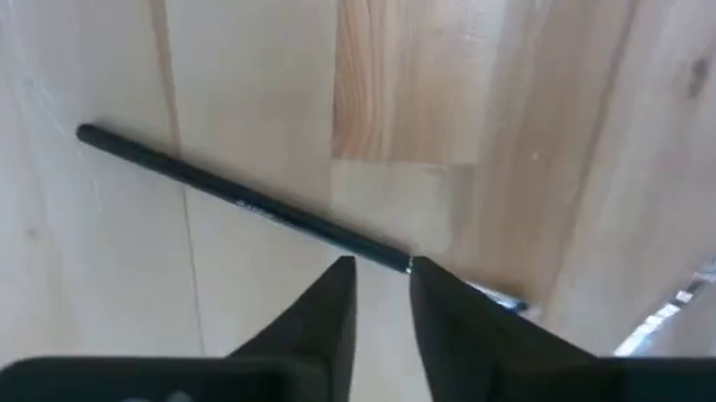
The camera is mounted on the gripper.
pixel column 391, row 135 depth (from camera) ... 0.122 metres
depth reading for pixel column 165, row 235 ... 0.131 metres
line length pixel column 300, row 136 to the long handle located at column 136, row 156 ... 0.047 metres
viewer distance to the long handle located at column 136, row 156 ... 0.118 metres
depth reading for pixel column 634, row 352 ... 0.160 metres
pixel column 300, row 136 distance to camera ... 0.120 metres
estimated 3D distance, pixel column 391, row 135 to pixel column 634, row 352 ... 0.127 metres
